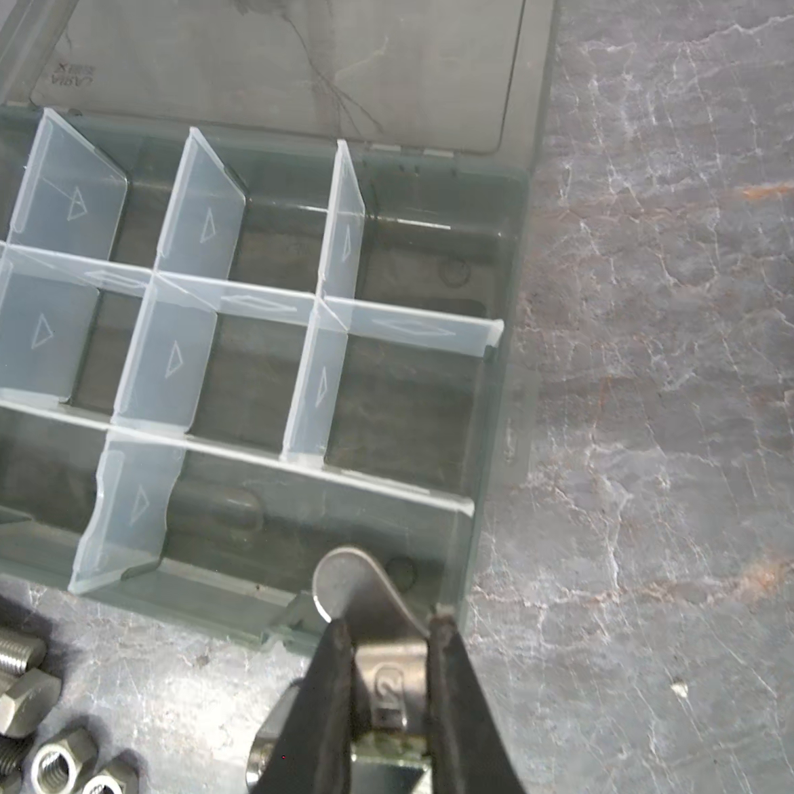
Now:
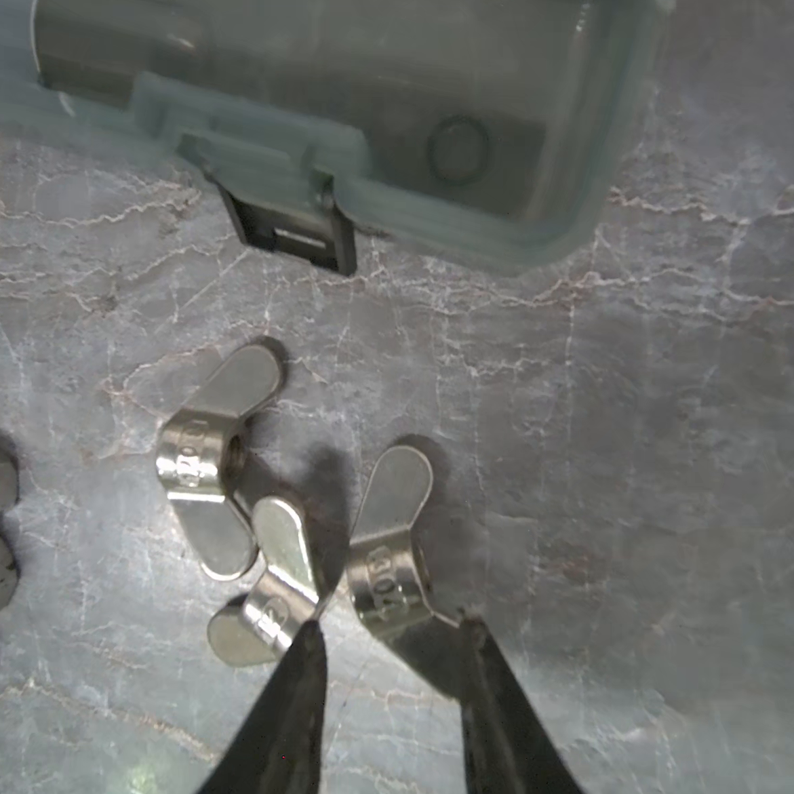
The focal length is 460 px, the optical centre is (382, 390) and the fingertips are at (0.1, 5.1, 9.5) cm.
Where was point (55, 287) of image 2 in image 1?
[169, 651]
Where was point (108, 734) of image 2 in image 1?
out of view
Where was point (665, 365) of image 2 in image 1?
[519, 685]
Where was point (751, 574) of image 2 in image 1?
out of view
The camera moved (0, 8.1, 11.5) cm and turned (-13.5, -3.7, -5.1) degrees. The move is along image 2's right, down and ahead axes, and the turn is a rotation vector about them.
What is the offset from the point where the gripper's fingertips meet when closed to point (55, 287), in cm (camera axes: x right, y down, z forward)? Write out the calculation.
Match in image 1: (169, 651)
Lens distortion: small, but non-square pixels can throw off triangulation
Depth by eye: about 13.5 cm
Right of the camera: about -9.7 cm
Down from the camera: about -2.8 cm
Offset = (right, down, depth) - fingertips = (-9.7, -2.8, 13.5) - (0.1, 5.1, 9.5) = (-9.8, -7.9, 4.0) cm
Between the fingers? no
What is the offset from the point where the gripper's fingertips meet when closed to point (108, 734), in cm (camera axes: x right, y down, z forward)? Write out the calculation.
Match in image 1: out of view, so can't triangulate
Depth by eye: about 14.1 cm
Right of the camera: about -8.5 cm
Down from the camera: about 9.9 cm
Offset = (right, down, depth) - fingertips = (-8.5, 9.9, 14.1) - (0.1, 5.1, 9.5) = (-8.6, 4.8, 4.6) cm
Between the fingers? no
